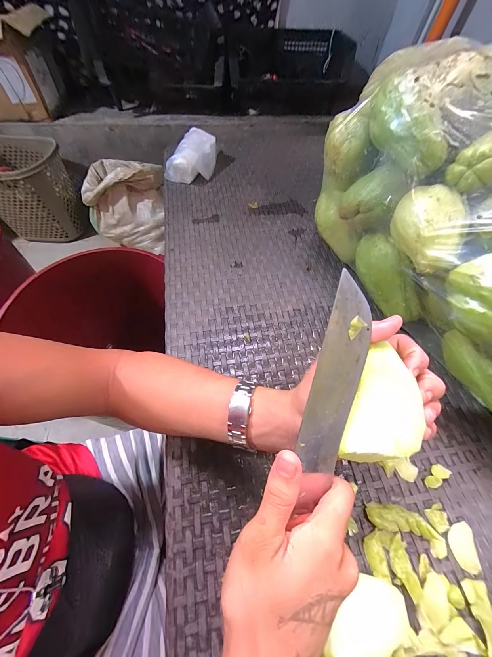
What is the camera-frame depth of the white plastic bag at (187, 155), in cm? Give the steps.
Edges: (190, 128), (190, 183)
Real size across the view ≈ 12.8 cm
Apparent size = 183 − 128 = 55 px
Focal length ≈ 260 px
Distance = focal length × real size ÷ apparent size = 260 × 12.8 ÷ 55 = 60.5 cm
